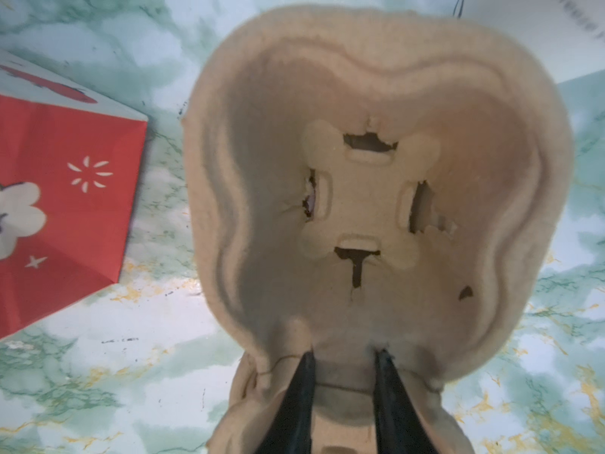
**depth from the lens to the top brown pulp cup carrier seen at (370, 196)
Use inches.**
4.6 inches or so.

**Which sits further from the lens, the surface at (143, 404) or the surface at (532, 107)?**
The surface at (143, 404) is farther.

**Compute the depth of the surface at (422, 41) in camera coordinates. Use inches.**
Approximately 2.2 inches.

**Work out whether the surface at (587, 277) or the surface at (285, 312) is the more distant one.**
The surface at (587, 277), it's more distant.

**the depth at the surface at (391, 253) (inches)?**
Around 4.6 inches.

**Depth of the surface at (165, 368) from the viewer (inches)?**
Roughly 7.9 inches from the viewpoint.

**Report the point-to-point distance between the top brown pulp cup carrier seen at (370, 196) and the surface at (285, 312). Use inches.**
~2.4 inches

